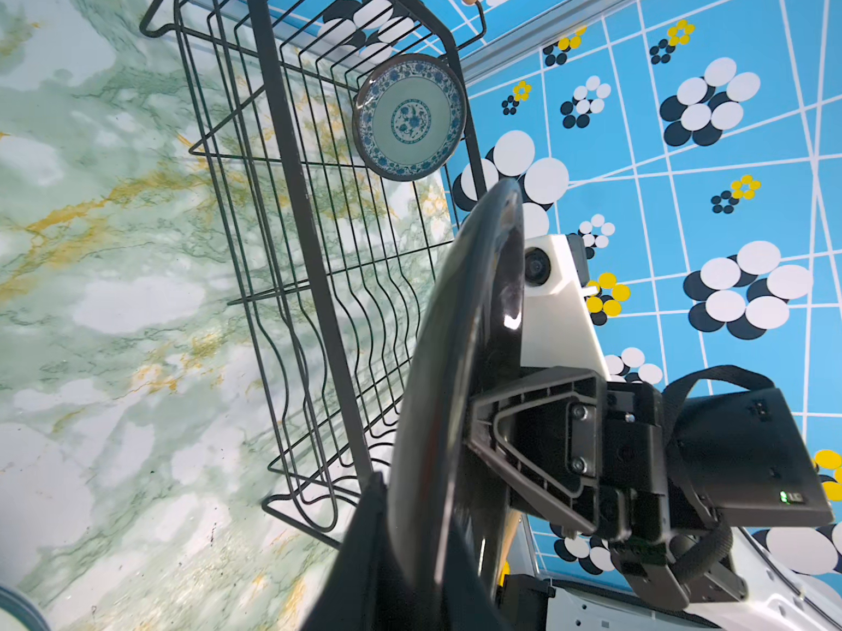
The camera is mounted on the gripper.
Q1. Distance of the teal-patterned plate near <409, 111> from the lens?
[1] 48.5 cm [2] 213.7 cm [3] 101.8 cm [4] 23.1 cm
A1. 1

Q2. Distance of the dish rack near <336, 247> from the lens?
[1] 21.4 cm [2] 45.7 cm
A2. 2

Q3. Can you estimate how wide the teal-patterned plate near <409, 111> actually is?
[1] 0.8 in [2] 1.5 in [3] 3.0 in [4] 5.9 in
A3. 4

